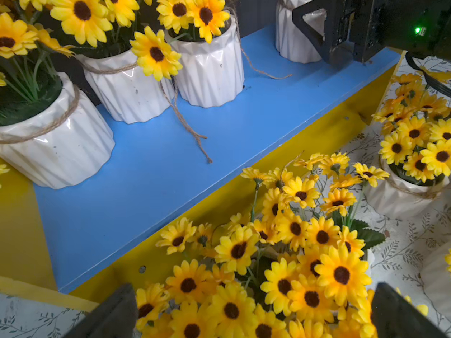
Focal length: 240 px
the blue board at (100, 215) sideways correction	Left: 15cm.
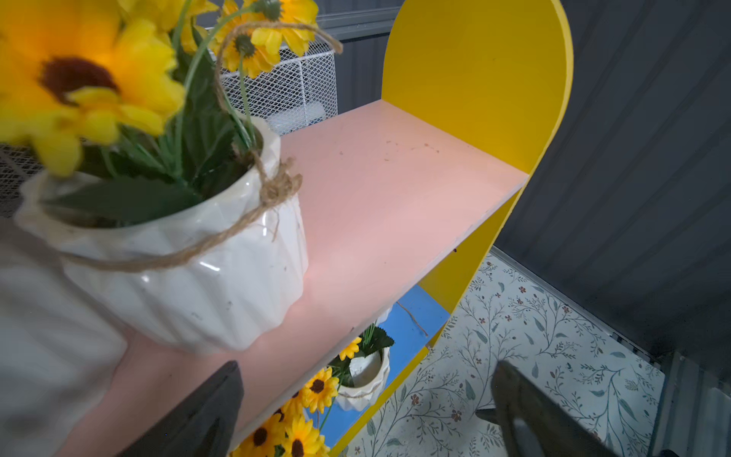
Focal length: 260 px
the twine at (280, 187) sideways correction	Left: 3cm.
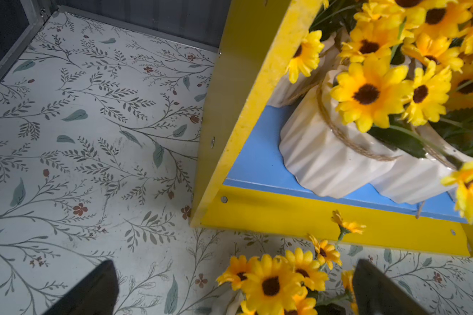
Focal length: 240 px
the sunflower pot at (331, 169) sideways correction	Right: 8cm.
